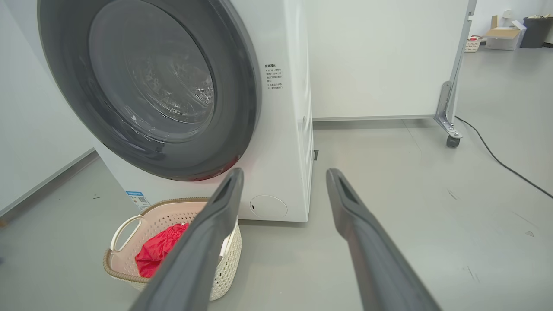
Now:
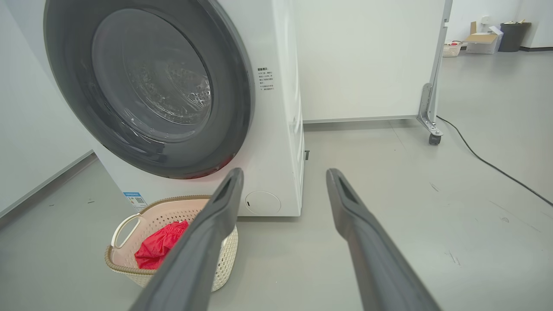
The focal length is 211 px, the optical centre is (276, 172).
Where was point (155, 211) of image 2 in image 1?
[157, 212]
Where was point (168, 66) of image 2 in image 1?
[169, 62]
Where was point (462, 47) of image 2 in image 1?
[481, 42]
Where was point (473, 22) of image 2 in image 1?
[494, 16]
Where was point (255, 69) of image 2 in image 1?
[263, 66]
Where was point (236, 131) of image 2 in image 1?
[241, 133]
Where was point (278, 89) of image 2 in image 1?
[287, 87]
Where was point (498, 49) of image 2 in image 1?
[520, 45]
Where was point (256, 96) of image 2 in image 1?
[263, 96]
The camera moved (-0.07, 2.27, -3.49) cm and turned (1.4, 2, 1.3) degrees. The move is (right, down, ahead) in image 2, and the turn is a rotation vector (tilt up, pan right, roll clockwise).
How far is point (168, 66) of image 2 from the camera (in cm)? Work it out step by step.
In image 1: (169, 62)
Lens distortion: small
With the camera's turn undone = (169, 62) rotated by (-1.4, -2, -1.3) degrees = (159, 69)
Parallax in x = 159 − 168 = -9 px, too small to triangulate
Depth by eye ≈ 47.1 cm
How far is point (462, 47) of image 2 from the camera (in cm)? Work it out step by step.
In image 1: (481, 42)
Lens distortion: too large to triangulate
Depth by eye ≈ 235.4 cm
